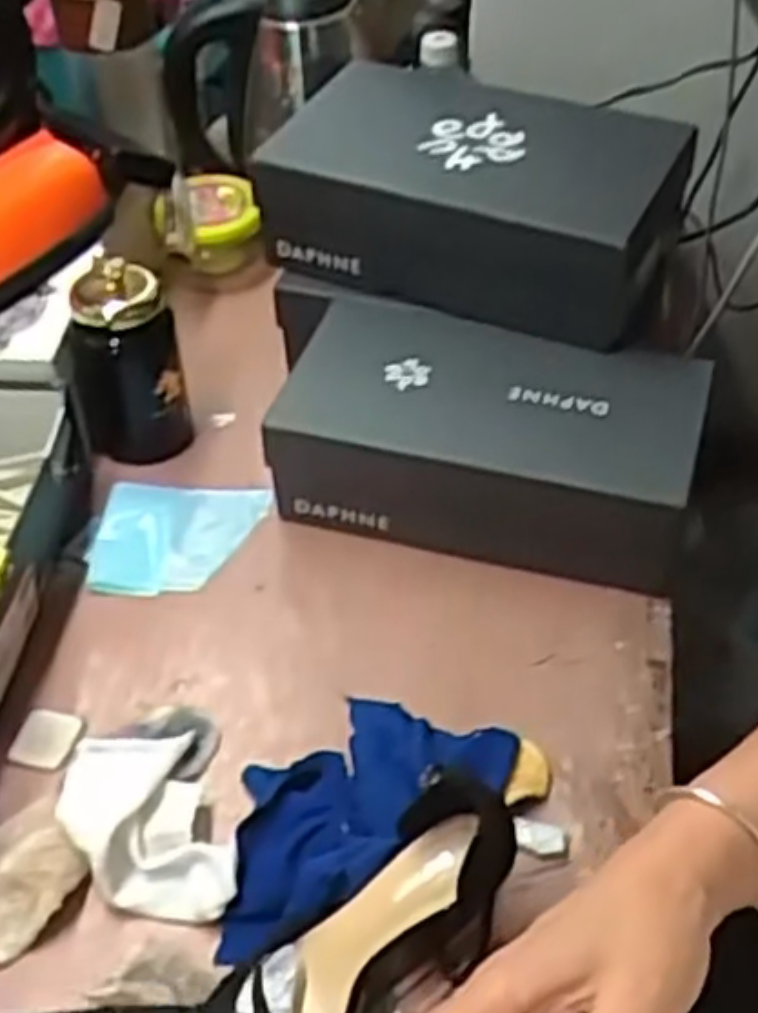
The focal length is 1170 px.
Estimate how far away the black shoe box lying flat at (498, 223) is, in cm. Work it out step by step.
Endpoints: (257, 150), (670, 245)
Actual size ≈ 33.5 cm
Size in the image = √((670 - 257)² + (245 - 150)²) = 424 px
Depth = focal length · actual size / size in the image = 1170 · 33.5 / 424 = 92.4 cm
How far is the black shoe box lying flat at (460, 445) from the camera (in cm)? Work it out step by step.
Endpoints: (272, 402), (690, 487)
Actual size ≈ 32.0 cm
Size in the image = √((690 - 272)² + (487 - 402)²) = 427 px
Depth = focal length · actual size / size in the image = 1170 · 32.0 / 427 = 87.7 cm
